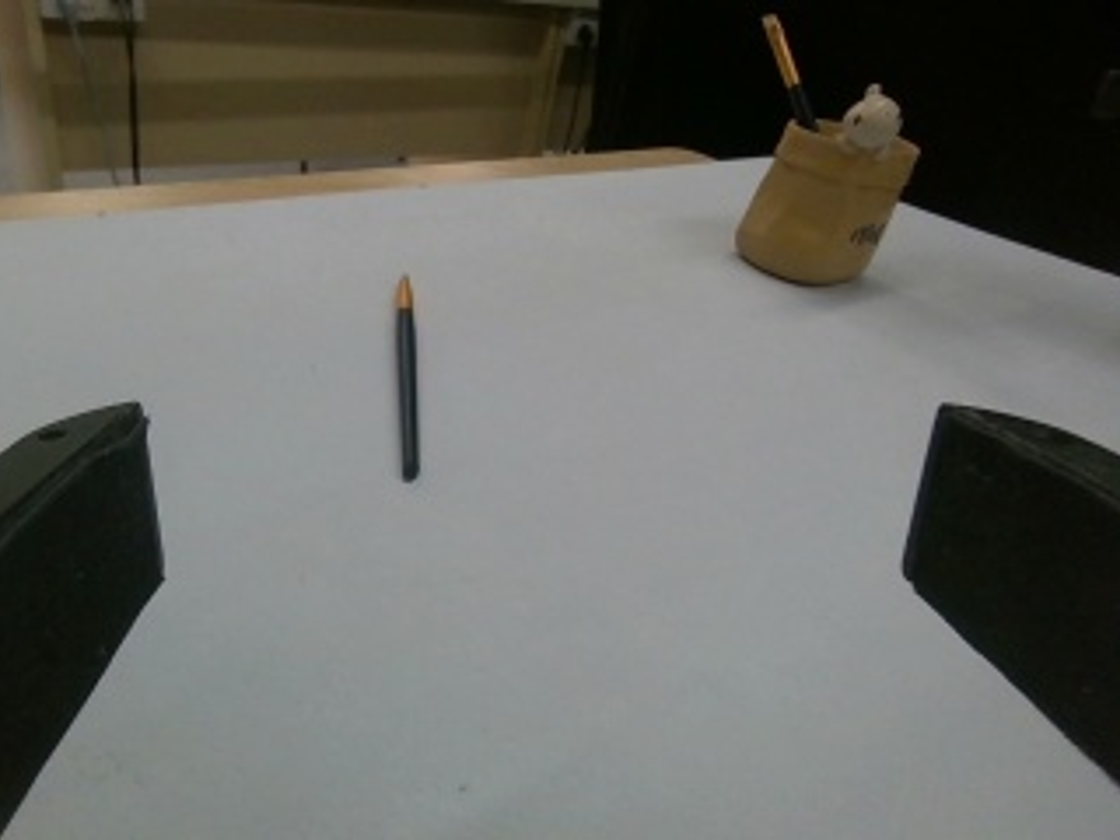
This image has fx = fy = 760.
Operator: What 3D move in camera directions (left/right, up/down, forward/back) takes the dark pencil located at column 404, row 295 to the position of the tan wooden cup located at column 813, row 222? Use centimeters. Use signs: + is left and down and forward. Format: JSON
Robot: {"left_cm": -22.1, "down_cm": -5.4, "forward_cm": 7.9}
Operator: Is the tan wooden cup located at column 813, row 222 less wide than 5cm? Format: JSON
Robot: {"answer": false}
